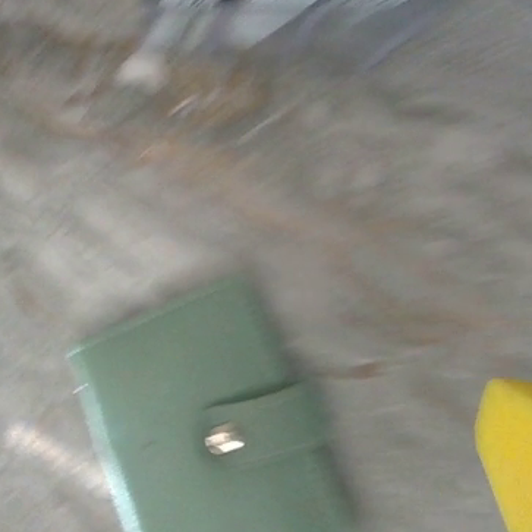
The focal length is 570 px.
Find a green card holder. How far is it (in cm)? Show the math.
Position in the image: (208, 430)
Edge pixels: (106, 473), (319, 402)
Apparent size = sqrt((319 - 106)^2 + (473 - 402)^2) = 225 px
Physical size ≈ 9.0 cm
Distance from the camera = focal length * physical size / apparent size = 570 * 9.0 / 225 = 22.8 cm
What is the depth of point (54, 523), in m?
0.232
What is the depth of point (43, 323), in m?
0.246
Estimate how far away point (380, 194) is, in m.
0.214
